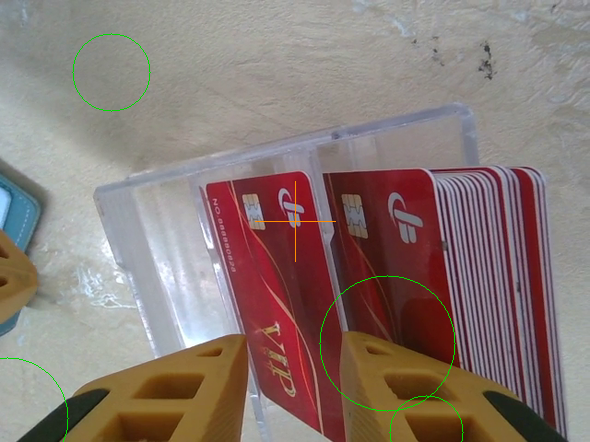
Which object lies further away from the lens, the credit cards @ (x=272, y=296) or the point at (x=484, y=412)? The credit cards @ (x=272, y=296).
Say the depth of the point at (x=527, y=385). 7.5 cm.
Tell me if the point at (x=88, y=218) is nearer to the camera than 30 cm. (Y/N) Y.
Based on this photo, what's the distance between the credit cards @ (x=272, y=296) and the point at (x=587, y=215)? 11.7 cm.
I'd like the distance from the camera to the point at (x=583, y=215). 13.1 cm.
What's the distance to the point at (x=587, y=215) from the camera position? 13.0 cm.
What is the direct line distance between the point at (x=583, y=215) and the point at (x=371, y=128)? 8.3 cm.
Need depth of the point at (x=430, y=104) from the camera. 13.1 cm.
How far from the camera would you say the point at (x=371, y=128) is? 13.6 cm.
